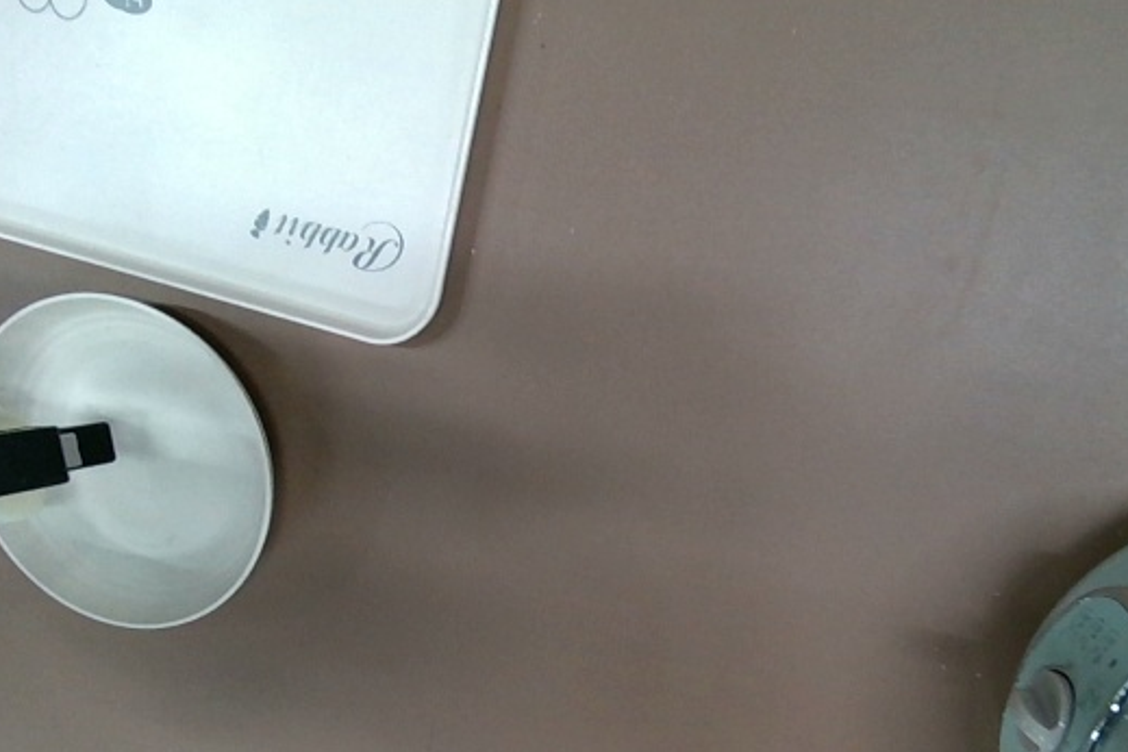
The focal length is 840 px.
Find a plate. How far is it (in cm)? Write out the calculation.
Location: (151, 537)
Opposite edges: (89, 294), (160, 626)
Apparent size = √((160 − 89)² + (626 − 294)²) = 340 px
True size ≈ 19.8 cm
Distance = focal length × true size ÷ apparent size = 840 × 19.8 ÷ 340 = 48.9 cm
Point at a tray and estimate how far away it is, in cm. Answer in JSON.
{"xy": [242, 133], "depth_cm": 44.6}
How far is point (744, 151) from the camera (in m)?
0.408
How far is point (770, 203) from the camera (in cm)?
41.1
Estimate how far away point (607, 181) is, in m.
0.422
